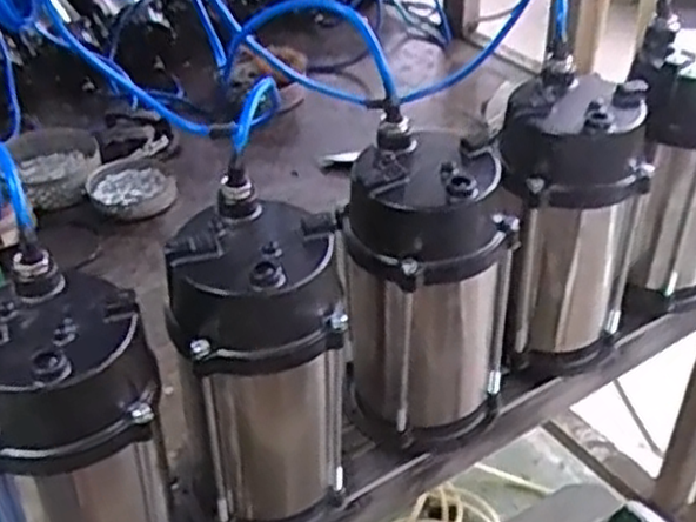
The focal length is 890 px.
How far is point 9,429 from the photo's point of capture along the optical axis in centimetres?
51.6

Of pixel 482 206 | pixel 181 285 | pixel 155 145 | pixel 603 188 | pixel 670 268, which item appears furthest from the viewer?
pixel 155 145

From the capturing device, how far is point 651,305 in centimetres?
89.3

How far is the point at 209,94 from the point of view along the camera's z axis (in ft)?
4.149

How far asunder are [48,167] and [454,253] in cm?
67.5

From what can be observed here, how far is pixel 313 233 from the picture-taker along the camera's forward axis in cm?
59.5

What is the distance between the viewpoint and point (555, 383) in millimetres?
840

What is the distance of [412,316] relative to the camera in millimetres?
675

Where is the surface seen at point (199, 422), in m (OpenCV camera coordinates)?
(-0.106, 0.116, 0.636)

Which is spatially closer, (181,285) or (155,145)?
(181,285)

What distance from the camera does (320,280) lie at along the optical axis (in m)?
0.581

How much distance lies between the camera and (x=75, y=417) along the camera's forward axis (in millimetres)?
522

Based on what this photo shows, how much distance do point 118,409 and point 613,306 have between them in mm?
474

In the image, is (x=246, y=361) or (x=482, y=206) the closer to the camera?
(x=246, y=361)

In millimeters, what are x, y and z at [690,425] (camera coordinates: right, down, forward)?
(484, 232, 1278)

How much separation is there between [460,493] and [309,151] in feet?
2.490

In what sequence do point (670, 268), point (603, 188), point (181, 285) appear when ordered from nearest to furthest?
point (181, 285) < point (603, 188) < point (670, 268)

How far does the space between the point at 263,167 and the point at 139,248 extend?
207mm

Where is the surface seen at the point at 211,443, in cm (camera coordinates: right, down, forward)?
(-9.7, 13.0, 63.3)

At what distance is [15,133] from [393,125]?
0.667 meters

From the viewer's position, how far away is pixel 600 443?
1.518m

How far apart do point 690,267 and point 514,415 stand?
22.4 centimetres

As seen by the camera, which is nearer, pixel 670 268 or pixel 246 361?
pixel 246 361
